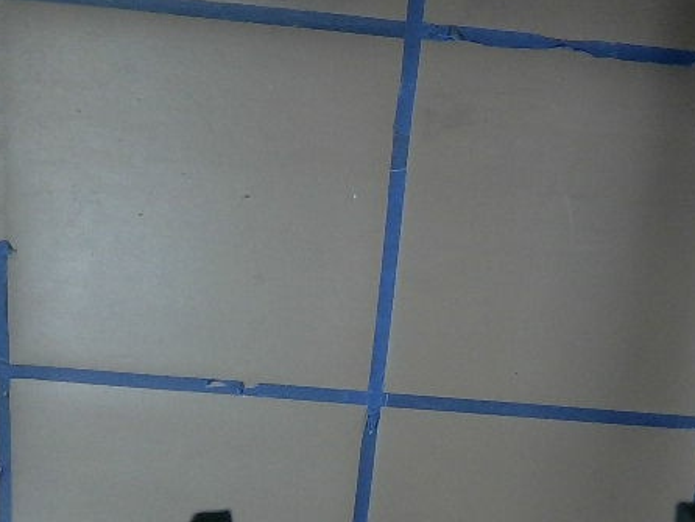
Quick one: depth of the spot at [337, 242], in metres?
Approx. 0.466 metres.
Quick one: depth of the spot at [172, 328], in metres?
Approx. 0.482 metres.
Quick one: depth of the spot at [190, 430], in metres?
Approx. 0.499 metres.
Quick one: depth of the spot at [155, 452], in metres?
Approx. 0.503 metres.
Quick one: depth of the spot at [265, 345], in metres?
Approx. 0.483 metres.
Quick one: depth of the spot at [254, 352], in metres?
Approx. 0.485 metres.
